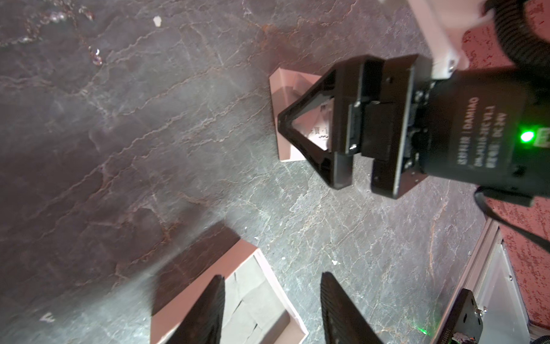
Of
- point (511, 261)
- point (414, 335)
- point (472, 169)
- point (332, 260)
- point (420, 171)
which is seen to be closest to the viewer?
point (472, 169)

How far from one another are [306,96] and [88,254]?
160 mm

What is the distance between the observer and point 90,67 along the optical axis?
0.12 meters

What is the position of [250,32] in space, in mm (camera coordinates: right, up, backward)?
(-23, 120, -184)

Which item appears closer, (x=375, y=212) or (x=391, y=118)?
(x=391, y=118)

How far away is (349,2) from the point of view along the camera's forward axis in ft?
0.86

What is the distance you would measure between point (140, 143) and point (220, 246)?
0.09 metres

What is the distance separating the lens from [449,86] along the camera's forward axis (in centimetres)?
10.5

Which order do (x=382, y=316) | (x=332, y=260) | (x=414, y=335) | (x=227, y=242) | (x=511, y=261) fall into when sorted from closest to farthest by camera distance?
1. (x=227, y=242)
2. (x=332, y=260)
3. (x=382, y=316)
4. (x=414, y=335)
5. (x=511, y=261)

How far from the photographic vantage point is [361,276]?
0.741ft

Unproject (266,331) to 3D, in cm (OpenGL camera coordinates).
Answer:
(-0.7, -11.6, -15.9)

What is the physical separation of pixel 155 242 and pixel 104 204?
0.04m

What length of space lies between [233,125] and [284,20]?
0.405 ft

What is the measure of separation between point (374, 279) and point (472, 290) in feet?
0.85

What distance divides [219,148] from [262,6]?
0.461ft

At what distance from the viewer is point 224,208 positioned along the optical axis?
158 mm

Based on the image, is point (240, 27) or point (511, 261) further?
point (511, 261)

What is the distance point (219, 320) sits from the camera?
0.09m

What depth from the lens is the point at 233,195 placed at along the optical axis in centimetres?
16.3

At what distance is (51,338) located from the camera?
0.11 metres

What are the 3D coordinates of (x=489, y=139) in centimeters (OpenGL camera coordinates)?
(9.5, 1.4, -9.1)

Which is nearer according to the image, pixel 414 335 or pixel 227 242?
pixel 227 242

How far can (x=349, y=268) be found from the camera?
0.22m
